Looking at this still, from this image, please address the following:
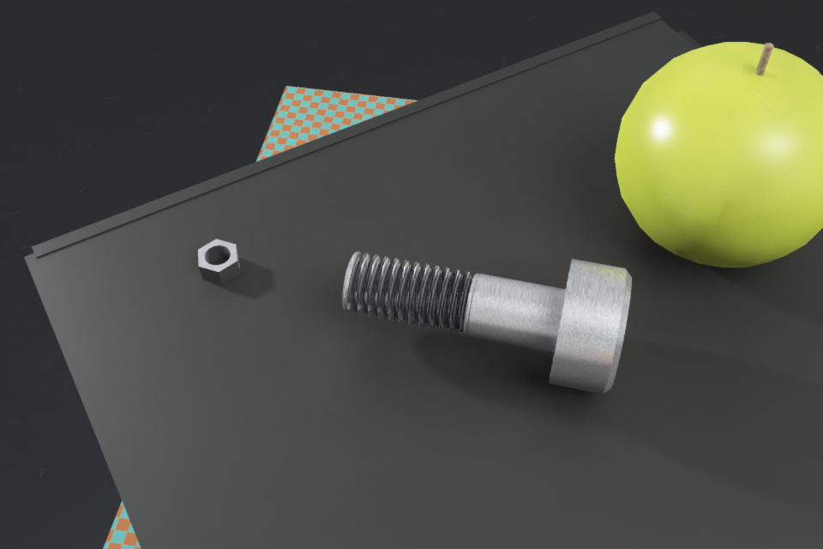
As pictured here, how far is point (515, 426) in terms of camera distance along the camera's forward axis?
0.284 meters

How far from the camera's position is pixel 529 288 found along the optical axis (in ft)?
0.924

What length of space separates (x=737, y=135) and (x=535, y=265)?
8.1 centimetres

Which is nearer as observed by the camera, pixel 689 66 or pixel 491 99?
pixel 689 66

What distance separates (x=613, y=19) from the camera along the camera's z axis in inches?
76.59

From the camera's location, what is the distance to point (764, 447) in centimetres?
28.0

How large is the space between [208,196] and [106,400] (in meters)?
0.089

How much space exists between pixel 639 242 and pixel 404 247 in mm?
82

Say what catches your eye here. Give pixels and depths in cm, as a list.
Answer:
- nut (216,253): 32.4 cm

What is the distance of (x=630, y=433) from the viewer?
283mm

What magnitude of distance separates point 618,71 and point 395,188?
4.41 inches

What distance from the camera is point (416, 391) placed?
0.292 metres

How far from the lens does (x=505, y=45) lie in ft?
6.209

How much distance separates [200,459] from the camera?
278 mm

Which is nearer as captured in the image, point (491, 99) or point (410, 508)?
point (410, 508)

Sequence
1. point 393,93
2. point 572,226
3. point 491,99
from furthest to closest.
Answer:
point 393,93, point 491,99, point 572,226

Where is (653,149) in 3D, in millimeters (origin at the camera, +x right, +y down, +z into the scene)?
(74, -38, 288)

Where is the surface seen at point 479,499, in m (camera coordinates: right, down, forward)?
(0.019, 0.064, 0.270)
